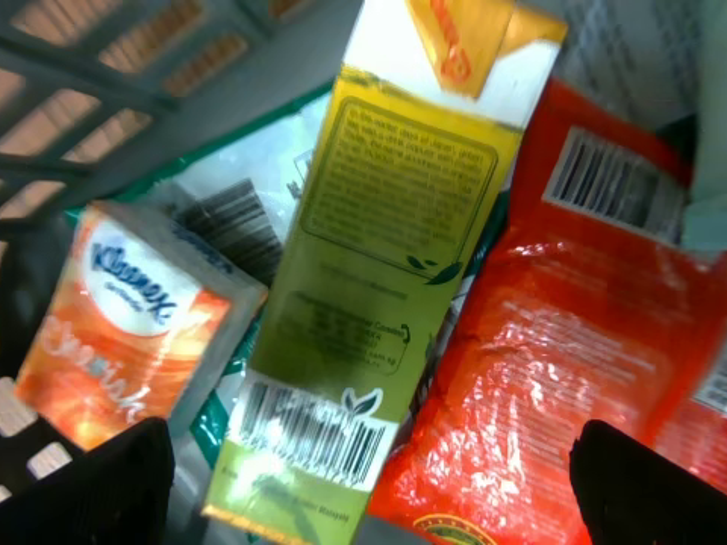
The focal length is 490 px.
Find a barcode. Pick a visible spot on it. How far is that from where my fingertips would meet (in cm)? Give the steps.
Where the fingertips would meet: at (363, 447), depth: about 9.5 cm
Barcode: at (605, 183), depth: about 12.3 cm
Ahead = object depth - fingertip depth = 12.3 - 9.5 = 2.8 cm
Right of the fingertips: about 6.0 cm
Down from the fingertips: about -5.6 cm
Straight-line distance = sqrt(ahead^2 + right^2 + down^2) = sqrt(2.8^2 + 6.0^2 + (-5.6)^2) = 8.7 cm
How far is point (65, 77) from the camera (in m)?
0.11
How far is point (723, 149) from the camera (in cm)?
11.3
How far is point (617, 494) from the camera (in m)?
0.08
